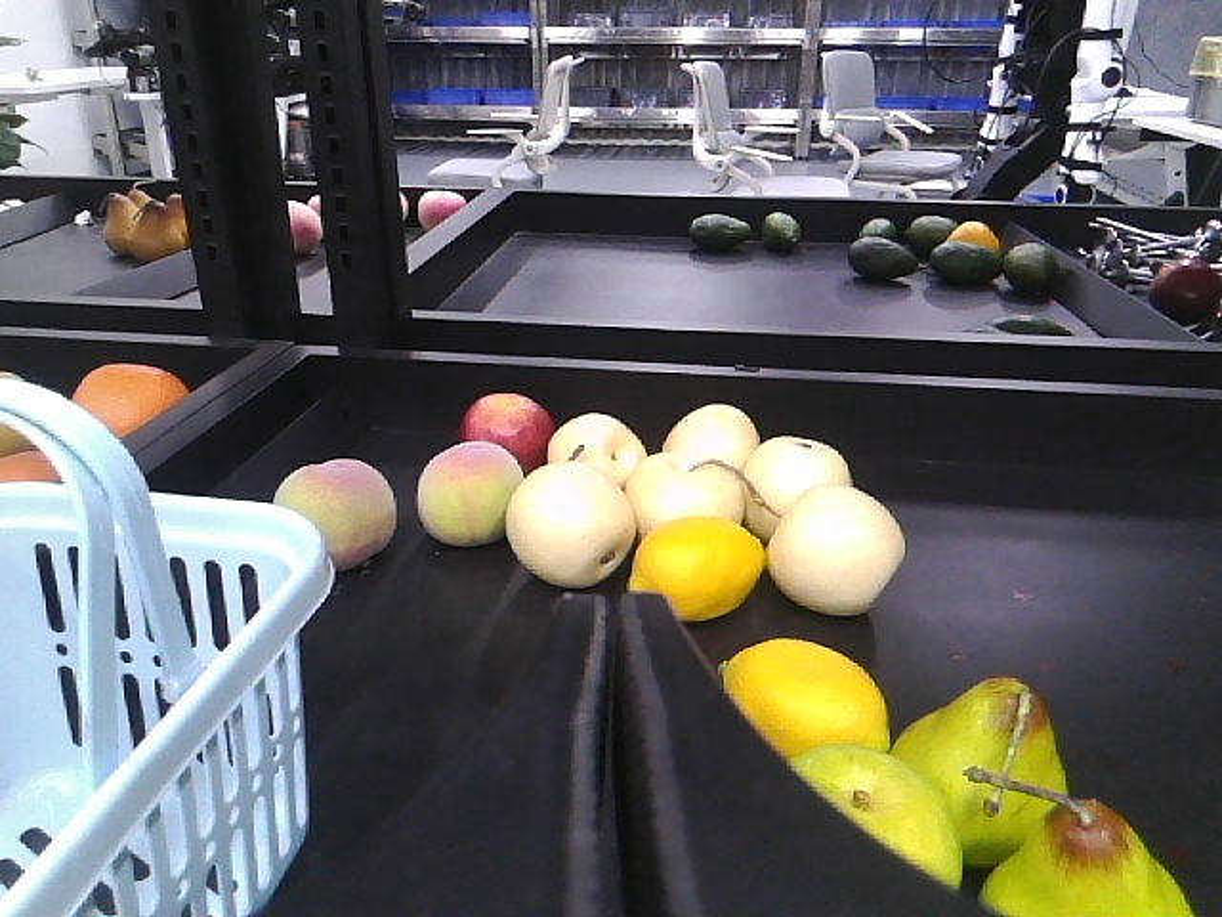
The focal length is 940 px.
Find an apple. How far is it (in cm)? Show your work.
Position in the image: (569, 524)
Edges: (525, 479), (614, 568)
Apparent span = sqrt((614 - 525)**2 + (568 - 479)**2) = 126 px
Actual span ~ 8.3 cm
Depth = focal length * actual span / apparent span = 940 * 8.3 / 126 = 61.9 cm
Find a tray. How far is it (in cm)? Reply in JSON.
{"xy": [1058, 507], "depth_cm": 73.9}
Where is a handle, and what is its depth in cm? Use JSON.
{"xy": [100, 472], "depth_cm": 27.1}
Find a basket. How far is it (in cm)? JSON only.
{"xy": [155, 610], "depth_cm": 29.1}
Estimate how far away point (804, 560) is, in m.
0.58
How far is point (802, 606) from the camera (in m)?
0.61
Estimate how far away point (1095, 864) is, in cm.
33.4
